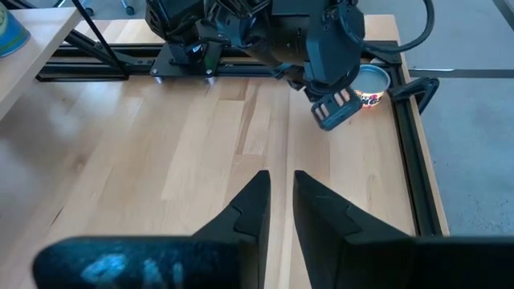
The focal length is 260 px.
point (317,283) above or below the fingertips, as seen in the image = below
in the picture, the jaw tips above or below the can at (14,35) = below
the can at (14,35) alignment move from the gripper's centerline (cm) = 33 left, 7 up
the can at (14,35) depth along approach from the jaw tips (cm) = 27
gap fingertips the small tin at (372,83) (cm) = 36
